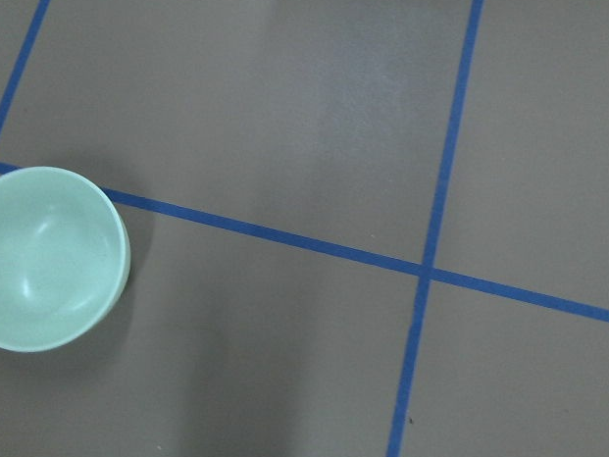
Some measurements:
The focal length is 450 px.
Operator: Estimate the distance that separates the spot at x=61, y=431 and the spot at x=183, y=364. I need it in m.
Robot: About 0.11 m.
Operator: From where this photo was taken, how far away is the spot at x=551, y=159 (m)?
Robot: Roughly 0.39 m.
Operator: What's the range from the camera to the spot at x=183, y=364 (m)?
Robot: About 0.37 m from the camera.
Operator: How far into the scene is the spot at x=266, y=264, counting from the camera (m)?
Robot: Maybe 0.39 m.
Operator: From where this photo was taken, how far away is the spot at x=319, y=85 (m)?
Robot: I'd say 0.41 m.
